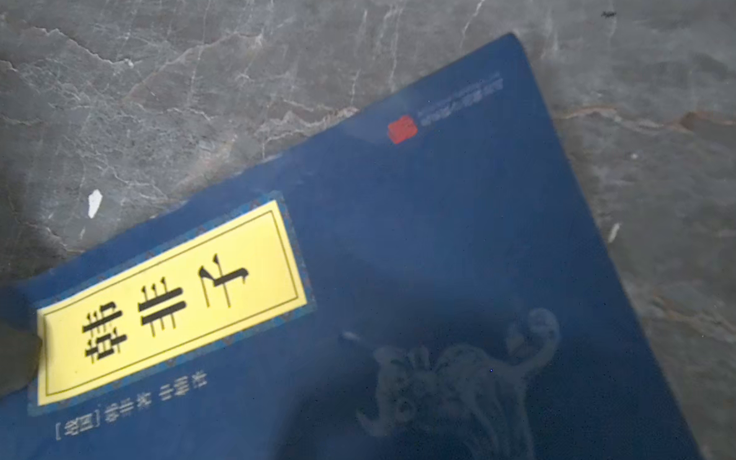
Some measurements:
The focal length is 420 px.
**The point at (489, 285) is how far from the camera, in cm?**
11.0cm

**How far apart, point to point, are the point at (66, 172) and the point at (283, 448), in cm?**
13.6cm

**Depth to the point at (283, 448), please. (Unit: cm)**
11.1cm

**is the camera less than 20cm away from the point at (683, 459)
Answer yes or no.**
yes

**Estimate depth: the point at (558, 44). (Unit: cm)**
13.2cm

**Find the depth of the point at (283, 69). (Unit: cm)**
15.3cm

